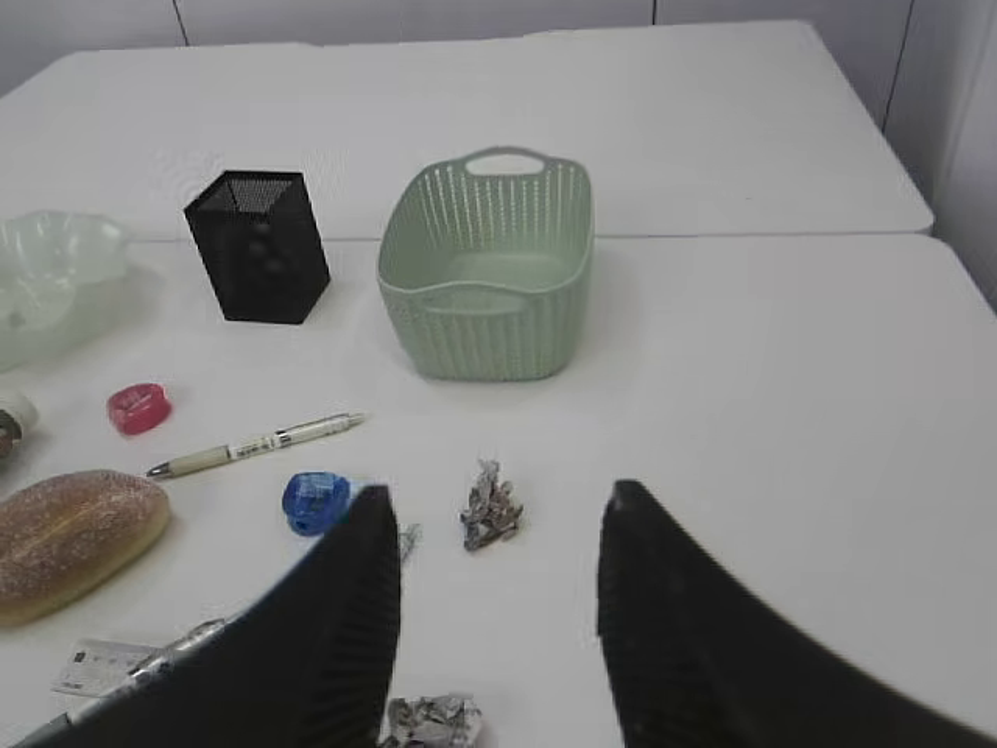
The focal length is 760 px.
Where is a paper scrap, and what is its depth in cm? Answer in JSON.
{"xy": [491, 508], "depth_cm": 46.3}
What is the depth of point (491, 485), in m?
0.47
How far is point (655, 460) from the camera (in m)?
0.50
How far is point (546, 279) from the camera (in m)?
0.67
